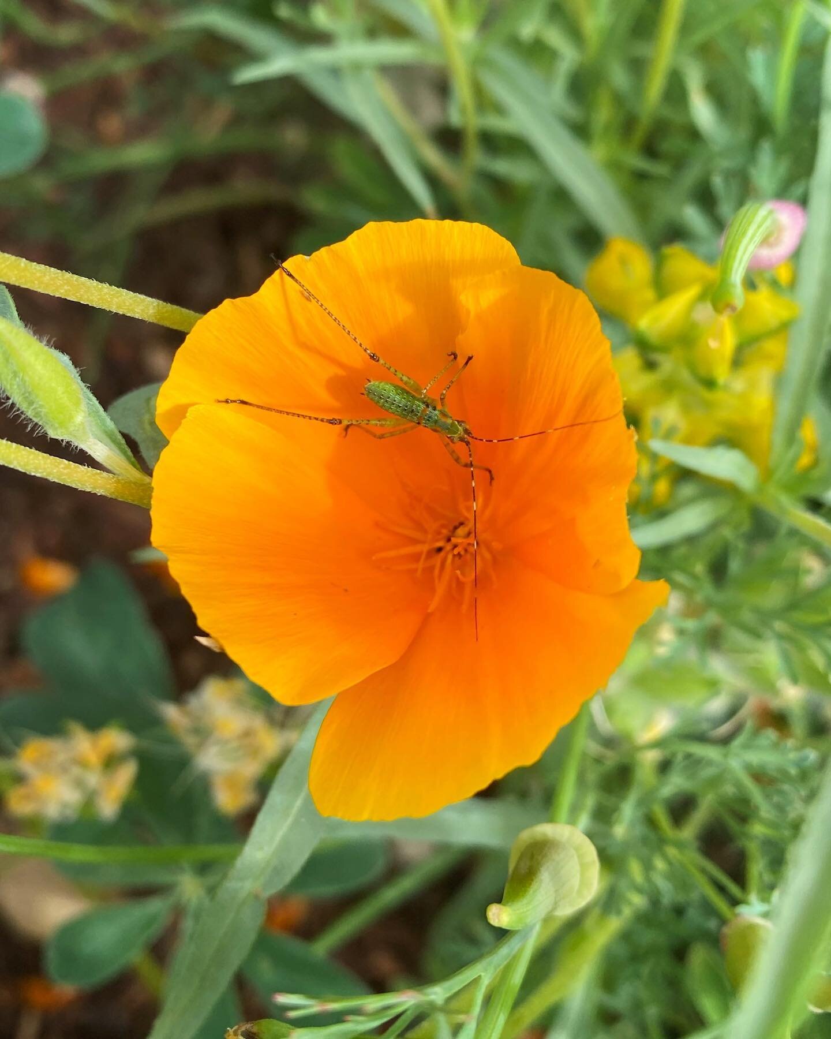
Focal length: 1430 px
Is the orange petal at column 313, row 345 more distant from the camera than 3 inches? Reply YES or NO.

YES

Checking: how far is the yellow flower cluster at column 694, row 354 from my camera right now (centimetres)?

15.1 centimetres

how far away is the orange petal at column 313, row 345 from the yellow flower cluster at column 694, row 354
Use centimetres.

4.0 centimetres

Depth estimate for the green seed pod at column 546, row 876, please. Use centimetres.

13.4 centimetres

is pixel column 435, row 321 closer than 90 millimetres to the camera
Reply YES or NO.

NO

